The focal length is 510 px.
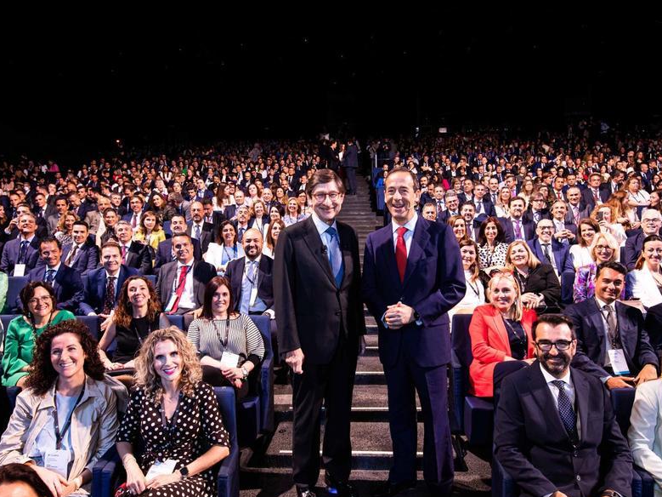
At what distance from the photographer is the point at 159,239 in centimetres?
497

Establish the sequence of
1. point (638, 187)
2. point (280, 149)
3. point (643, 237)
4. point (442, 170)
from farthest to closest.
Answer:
point (280, 149)
point (442, 170)
point (638, 187)
point (643, 237)

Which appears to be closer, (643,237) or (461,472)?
(461,472)

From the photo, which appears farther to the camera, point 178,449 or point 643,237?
point 643,237

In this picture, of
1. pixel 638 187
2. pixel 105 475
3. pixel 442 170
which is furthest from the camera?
pixel 442 170

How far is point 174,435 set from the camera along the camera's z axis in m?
1.94

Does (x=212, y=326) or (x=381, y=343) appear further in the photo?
(x=212, y=326)

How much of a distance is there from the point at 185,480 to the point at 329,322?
782mm

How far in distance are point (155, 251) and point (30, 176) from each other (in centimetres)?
619

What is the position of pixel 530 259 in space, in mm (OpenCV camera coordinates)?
(1375, 81, 3522)

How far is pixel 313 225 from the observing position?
2.06 m

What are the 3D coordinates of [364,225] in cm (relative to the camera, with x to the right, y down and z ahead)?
(48, -33, 719)

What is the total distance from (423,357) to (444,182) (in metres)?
6.29

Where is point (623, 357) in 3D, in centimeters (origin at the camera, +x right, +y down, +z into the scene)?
(150, 56, 262)

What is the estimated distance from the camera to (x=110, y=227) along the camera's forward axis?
4.96 metres

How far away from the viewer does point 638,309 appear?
2707 millimetres

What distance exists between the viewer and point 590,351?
2651mm

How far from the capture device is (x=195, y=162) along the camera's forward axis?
34.8ft

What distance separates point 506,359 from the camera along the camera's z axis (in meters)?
2.48

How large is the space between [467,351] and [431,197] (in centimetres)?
450

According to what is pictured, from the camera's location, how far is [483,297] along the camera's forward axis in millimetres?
3442

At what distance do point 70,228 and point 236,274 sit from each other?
2174 mm

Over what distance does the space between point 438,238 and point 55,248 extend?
3.02 m
